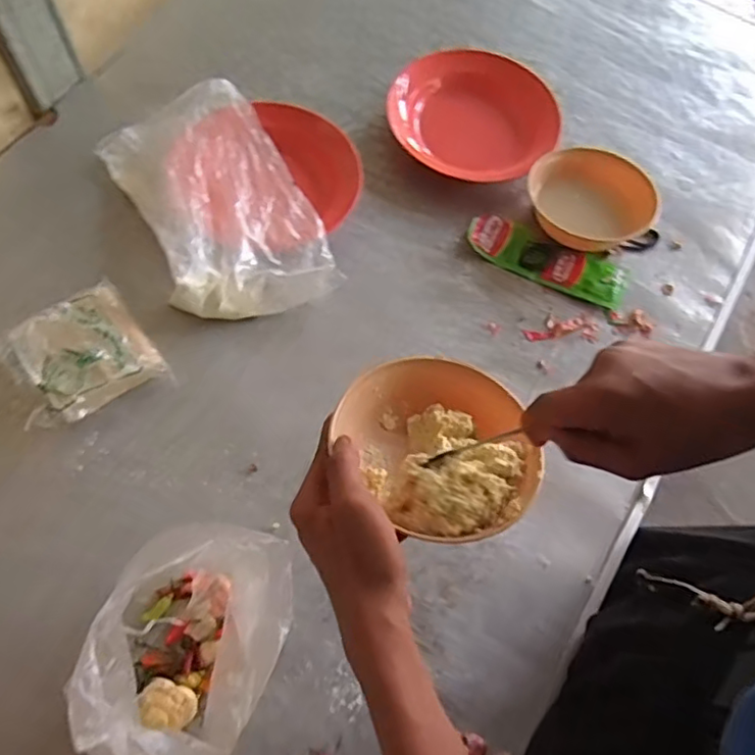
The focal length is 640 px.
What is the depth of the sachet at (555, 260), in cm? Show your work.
Edges: (467, 229), (623, 289)
Actual span ≈ 19.3 cm
Span in pixels = √((623 - 467)² + (289 - 229)²) = 167 px
Depth = focal length · actual span / span in pixels = 640 · 19.3 / 167 = 74.0 cm
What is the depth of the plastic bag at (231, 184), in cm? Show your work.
Edges: (171, 101), (276, 314)
Actual span ≈ 25.8 cm
Span in pixels = √((276 - 171)² + (314 - 101)²) = 237 px
Depth = focal length · actual span / span in pixels = 640 · 25.8 / 237 = 69.7 cm
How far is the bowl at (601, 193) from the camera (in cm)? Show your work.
Edges: (529, 198), (659, 198)
Actual span ≈ 15.2 cm
Span in pixels = 659 - 529 = 130 px
Depth = focal length · actual span / span in pixels = 640 · 15.2 / 130 = 74.8 cm
